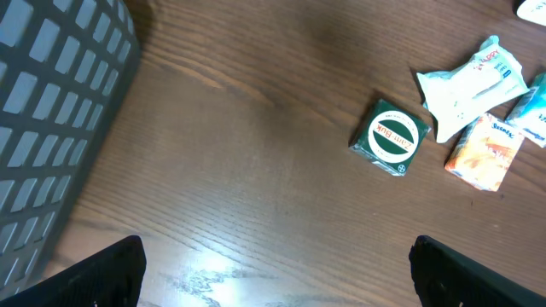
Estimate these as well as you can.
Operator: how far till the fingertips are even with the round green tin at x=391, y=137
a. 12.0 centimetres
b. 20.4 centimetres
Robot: b. 20.4 centimetres
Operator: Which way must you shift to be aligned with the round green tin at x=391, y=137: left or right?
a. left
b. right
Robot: b. right
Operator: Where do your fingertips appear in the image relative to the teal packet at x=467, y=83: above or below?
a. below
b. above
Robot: a. below
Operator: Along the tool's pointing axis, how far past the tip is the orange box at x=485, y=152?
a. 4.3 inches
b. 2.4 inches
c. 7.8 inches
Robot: c. 7.8 inches
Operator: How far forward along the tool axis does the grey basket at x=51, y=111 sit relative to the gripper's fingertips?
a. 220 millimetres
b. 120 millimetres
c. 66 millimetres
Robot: b. 120 millimetres
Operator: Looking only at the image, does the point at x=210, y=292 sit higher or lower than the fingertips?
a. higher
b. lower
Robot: b. lower
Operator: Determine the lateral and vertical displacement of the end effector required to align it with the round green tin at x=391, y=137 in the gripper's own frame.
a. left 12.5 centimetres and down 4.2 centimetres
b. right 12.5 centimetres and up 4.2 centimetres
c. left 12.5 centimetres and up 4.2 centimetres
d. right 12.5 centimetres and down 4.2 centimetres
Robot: d. right 12.5 centimetres and down 4.2 centimetres
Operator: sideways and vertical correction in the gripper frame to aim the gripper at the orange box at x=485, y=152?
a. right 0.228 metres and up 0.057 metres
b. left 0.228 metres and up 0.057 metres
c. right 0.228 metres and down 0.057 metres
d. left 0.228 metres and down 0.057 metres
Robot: c. right 0.228 metres and down 0.057 metres
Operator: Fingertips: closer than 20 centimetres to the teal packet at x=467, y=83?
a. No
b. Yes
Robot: a. No
